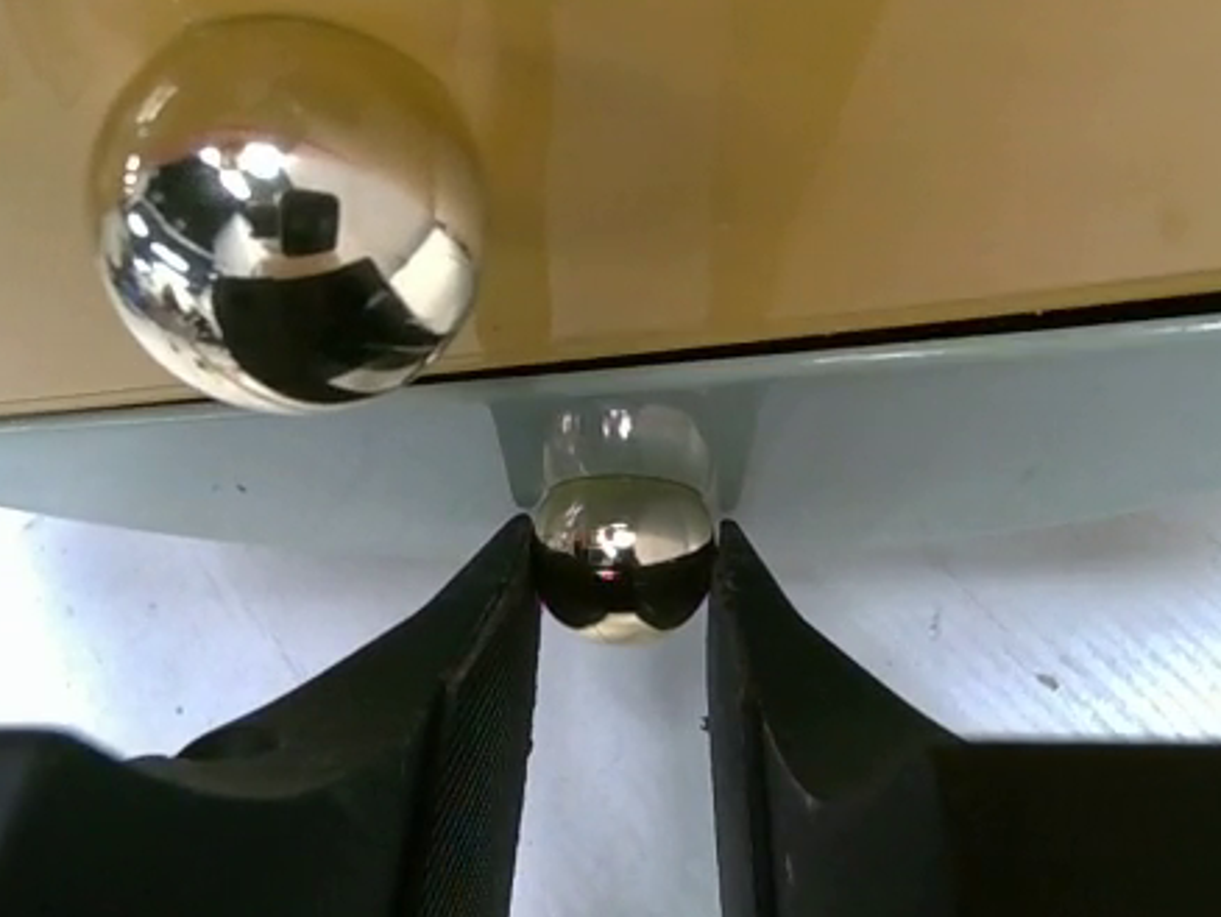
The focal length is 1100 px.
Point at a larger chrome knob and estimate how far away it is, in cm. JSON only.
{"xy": [288, 185], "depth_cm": 7.6}
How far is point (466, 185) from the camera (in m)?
0.09
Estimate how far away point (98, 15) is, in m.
0.08
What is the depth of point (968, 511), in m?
0.14
